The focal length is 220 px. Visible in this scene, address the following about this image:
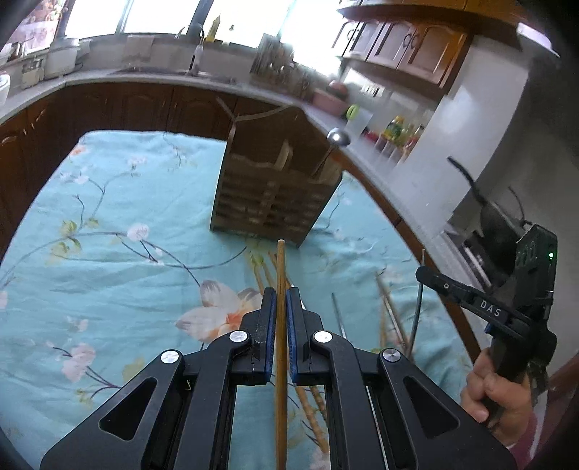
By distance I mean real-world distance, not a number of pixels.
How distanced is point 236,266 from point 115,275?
150 millimetres

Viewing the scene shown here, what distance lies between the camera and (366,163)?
2.250ft

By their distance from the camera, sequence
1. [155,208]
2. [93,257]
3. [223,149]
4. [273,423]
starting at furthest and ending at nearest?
1. [223,149]
2. [155,208]
3. [93,257]
4. [273,423]

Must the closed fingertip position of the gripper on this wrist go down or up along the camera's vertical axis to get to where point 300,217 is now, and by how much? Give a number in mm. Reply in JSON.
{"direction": "up", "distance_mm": 63}

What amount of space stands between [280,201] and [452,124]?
876 mm

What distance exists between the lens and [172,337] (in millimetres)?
183

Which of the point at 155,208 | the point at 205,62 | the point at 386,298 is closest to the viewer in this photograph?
the point at 155,208

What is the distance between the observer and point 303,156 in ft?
0.976

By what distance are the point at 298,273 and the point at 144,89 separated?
3.887ft

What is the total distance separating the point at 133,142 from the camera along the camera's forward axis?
0.382 m

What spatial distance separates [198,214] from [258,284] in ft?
0.454

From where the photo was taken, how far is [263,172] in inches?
9.78

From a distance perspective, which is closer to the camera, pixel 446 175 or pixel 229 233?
pixel 229 233

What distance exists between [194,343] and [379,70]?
1577 millimetres

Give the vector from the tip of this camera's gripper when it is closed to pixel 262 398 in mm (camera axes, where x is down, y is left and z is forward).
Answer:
(117, 15, 41)

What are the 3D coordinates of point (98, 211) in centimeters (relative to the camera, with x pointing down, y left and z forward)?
(-3.7, 25.5, 23.8)

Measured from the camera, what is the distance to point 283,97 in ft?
3.926

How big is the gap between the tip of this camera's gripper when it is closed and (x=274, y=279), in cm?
15.3

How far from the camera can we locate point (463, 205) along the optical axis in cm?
61.7

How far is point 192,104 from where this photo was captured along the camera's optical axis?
957 mm

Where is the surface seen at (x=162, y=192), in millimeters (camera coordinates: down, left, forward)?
(-71, 184, 315)

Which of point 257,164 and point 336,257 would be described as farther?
point 336,257

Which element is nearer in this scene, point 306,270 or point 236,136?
point 236,136

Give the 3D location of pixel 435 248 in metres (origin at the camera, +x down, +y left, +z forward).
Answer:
(0.025, -0.379, 0.445)

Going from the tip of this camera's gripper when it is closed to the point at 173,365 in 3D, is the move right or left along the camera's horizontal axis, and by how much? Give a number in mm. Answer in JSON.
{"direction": "left", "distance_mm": 32}

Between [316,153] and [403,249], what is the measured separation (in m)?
0.333

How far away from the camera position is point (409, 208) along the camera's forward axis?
541mm
